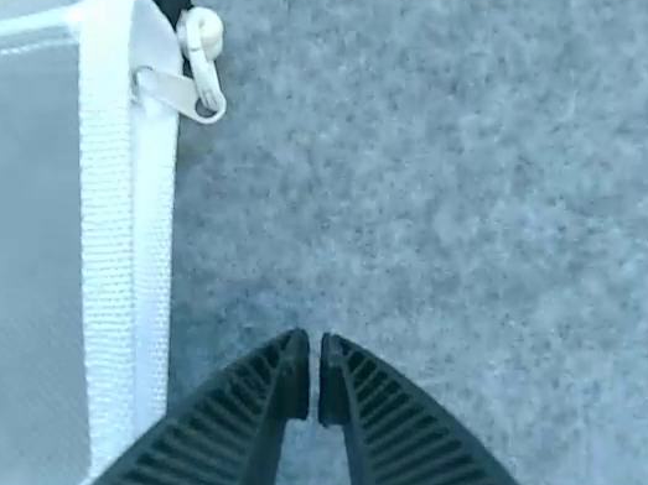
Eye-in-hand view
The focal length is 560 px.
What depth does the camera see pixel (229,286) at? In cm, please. 14.3 centimetres.
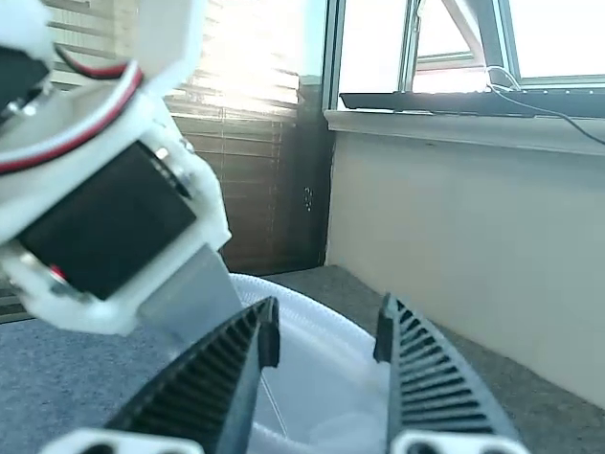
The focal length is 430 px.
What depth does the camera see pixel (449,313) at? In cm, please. 55.0 centimetres.
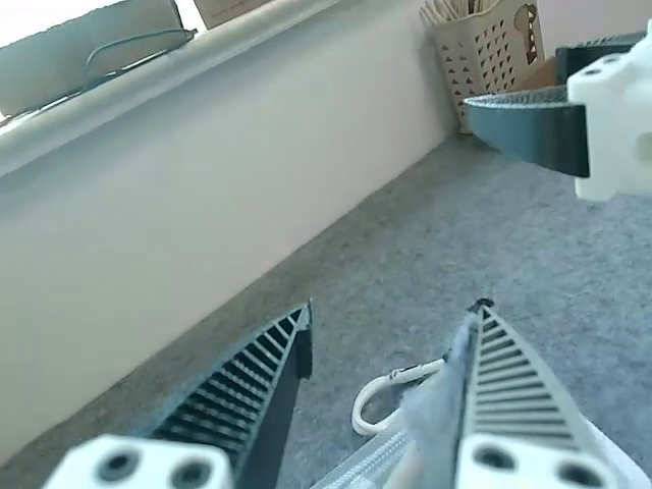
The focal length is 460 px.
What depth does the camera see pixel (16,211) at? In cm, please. 42.1 centimetres.
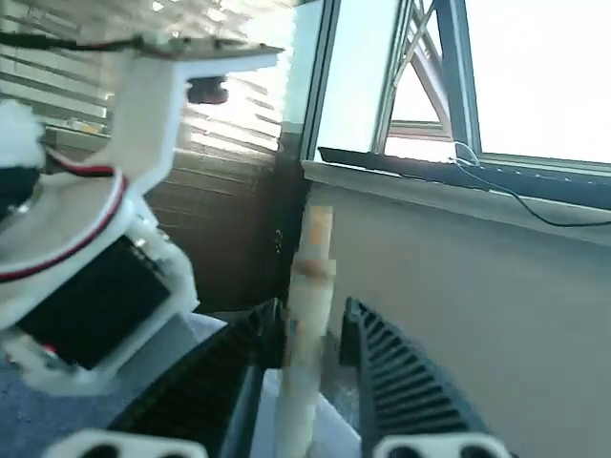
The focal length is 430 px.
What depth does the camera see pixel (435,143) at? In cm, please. 114.8 centimetres.
